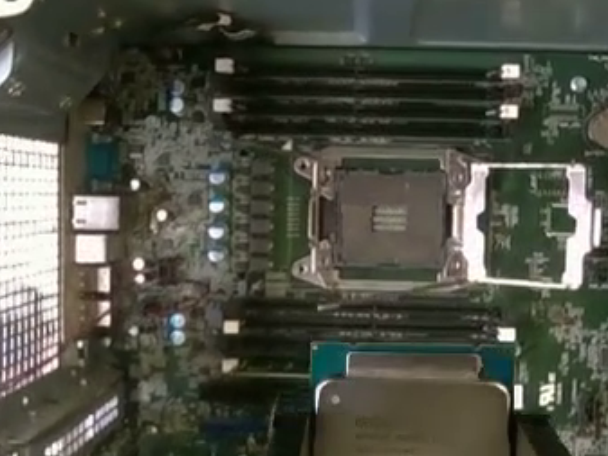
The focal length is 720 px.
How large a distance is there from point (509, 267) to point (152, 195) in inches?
7.71

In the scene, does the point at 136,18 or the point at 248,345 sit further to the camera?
the point at 248,345

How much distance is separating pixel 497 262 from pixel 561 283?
0.141ft

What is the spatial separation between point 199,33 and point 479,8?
0.142 m

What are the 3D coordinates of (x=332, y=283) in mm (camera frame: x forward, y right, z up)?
(384, 16, -30)

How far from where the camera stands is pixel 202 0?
30.9 cm

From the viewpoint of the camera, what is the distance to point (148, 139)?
39.2 centimetres

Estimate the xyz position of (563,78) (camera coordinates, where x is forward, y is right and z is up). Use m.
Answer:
(0.370, 0.138, 0.080)

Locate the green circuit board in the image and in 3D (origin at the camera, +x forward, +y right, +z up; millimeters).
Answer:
(590, 341), at (375, 155, -62)

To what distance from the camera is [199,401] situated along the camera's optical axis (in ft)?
1.300

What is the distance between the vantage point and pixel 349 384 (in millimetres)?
157

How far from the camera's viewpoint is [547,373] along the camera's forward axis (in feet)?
1.240

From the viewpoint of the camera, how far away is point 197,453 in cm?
39.6

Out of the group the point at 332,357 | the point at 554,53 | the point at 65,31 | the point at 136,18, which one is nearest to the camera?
the point at 332,357

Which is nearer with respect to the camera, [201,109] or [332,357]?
[332,357]

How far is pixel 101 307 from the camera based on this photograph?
382 mm

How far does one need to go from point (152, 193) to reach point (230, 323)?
83mm

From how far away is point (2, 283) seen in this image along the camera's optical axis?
0.997 ft
